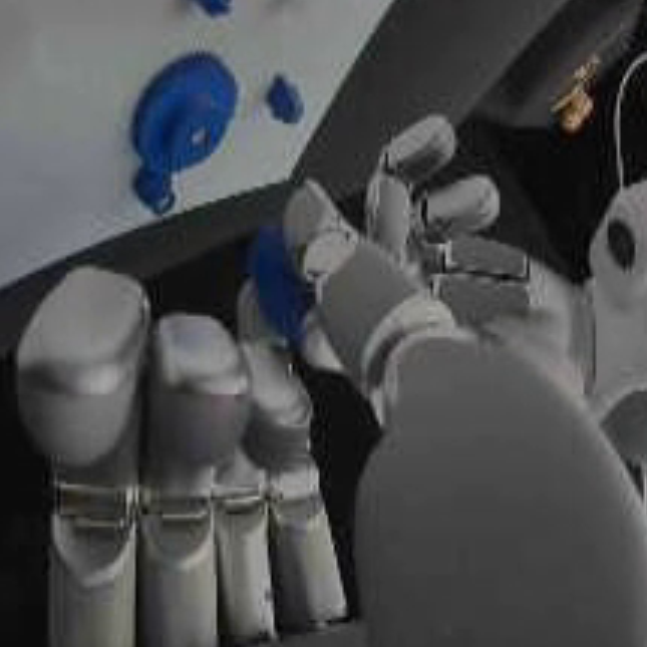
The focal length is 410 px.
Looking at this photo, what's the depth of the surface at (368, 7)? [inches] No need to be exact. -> 10 inches
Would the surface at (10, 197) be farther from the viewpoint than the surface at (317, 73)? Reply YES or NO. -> NO
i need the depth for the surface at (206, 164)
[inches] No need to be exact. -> 10 inches
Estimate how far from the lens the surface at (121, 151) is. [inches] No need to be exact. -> 8 inches
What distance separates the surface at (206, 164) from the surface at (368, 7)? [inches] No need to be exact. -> 5 inches
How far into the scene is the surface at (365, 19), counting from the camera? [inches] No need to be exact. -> 10 inches
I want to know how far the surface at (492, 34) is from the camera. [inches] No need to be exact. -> 17 inches
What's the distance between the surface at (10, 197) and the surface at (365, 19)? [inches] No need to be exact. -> 9 inches
